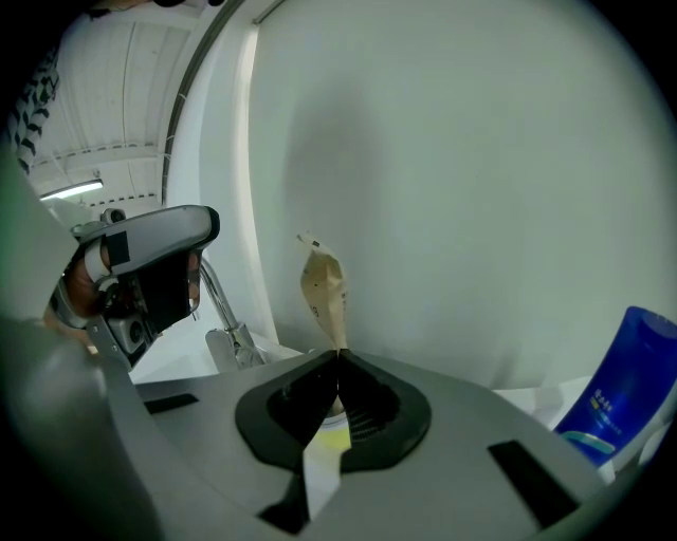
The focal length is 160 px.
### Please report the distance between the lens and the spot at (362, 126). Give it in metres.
0.248m.

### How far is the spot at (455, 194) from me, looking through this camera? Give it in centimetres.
20.8cm.

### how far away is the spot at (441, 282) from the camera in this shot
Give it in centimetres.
25.4cm.

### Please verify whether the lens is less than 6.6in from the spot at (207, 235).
Yes.

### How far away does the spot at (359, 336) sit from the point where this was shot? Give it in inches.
14.8in.

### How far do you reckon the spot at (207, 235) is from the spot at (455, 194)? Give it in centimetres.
31.4cm.

